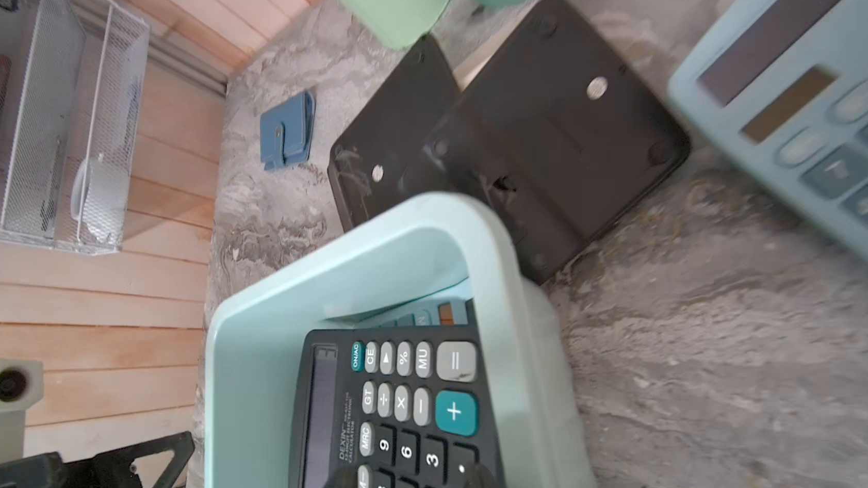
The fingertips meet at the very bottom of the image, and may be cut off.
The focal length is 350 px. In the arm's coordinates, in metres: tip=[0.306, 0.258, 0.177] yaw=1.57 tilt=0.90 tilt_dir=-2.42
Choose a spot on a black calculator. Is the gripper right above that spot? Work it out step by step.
Black calculator: pixel (393, 413)
Going straight down, the gripper lands at: (580, 408)
Error right in the picture ≈ -0.064 m
Error up in the picture ≈ 0.002 m
Picture right, in the arm's axes = (cos(yaw), sin(yaw)) = (cos(1.57), sin(1.57)) = (0.001, 1.000)
Picture up, in the arm's axes = (-sin(yaw), cos(yaw)) = (-1.000, 0.001)
Move = error right × picture right + error up × picture up = -0.064 × (0.001, 1.000) + 0.002 × (-1.000, 0.001) = (-0.002, -0.064) m
Goal = tip + move = (0.306, 0.258) + (-0.002, -0.064) = (0.304, 0.194) m
Length of the move = √((-0.002)² + (-0.064)²) = 0.064 m
Lined up (within 0.02 m)? 0.064 ≥ 0.02, so no
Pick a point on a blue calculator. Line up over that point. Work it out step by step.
Blue calculator: pixel (799, 85)
Going straight down, the gripper lands at: (580, 408)
Error right in the picture ≈ 0.109 m
Error up in the picture ≈ 0.148 m
Picture right, in the arm's axes = (cos(yaw), sin(yaw)) = (cos(1.57), sin(1.57)) = (0.001, 1.000)
Picture up, in the arm's axes = (-sin(yaw), cos(yaw)) = (-1.000, 0.001)
Move = error right × picture right + error up × picture up = 0.109 × (0.001, 1.000) + 0.148 × (-1.000, 0.001) = (-0.148, 0.109) m
Goal = tip + move = (0.306, 0.258) + (-0.148, 0.109) = (0.158, 0.367) m
Length of the move = √((-0.148)² + 0.109²) = 0.184 m
Lined up before the move (within 0.02 m)? 0.184 ≥ 0.02, so no
